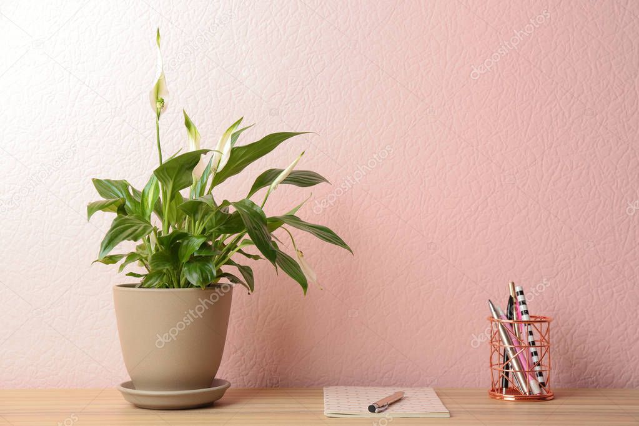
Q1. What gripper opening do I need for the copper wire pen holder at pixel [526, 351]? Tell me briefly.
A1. Just about 3.1 inches.

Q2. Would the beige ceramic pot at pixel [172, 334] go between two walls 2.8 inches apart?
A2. Nope

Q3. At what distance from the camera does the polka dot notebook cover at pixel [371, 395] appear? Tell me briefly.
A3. 46.5 inches or so.

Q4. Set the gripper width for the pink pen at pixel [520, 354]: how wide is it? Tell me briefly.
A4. Best guess: 0.4 inches.

